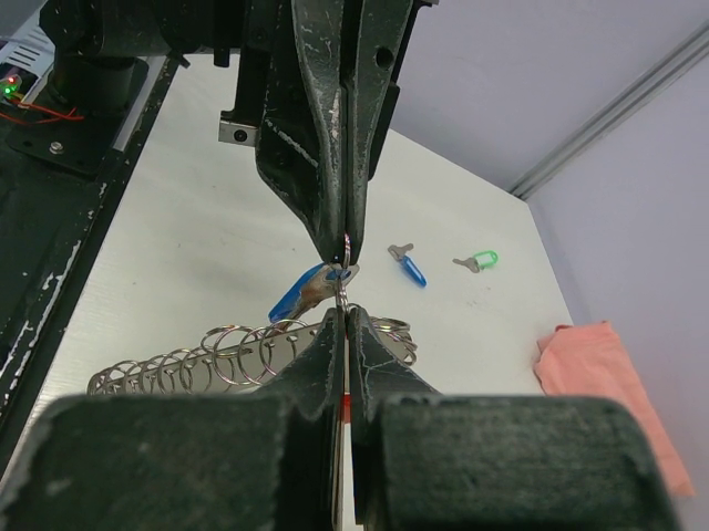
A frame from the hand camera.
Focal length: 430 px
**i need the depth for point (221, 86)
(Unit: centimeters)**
Approx. 56.3 centimeters.

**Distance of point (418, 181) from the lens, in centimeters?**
Approx. 70.3 centimeters.

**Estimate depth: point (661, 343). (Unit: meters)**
Approx. 0.622 meters.

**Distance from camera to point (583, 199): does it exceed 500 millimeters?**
Yes.

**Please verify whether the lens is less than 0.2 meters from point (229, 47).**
No.

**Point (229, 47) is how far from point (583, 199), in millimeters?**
Approx. 748 millimeters.

